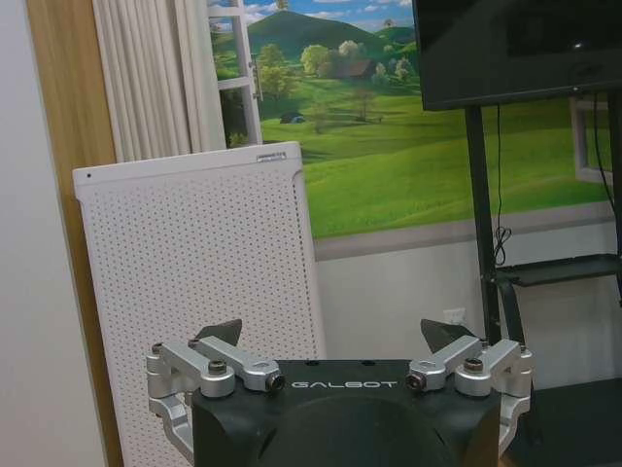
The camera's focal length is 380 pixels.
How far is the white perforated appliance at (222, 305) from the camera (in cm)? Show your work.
True size ≈ 54.2 cm
Endpoints: (100, 321), (317, 293)
Apparent size = √((317 − 100)² + (321 − 293)²) = 219 px
Depth = focal length × true size / apparent size = 380 × 54.2 / 219 = 94.0 cm
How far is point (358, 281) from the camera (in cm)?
146.9
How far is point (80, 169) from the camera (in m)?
0.902
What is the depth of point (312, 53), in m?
1.399
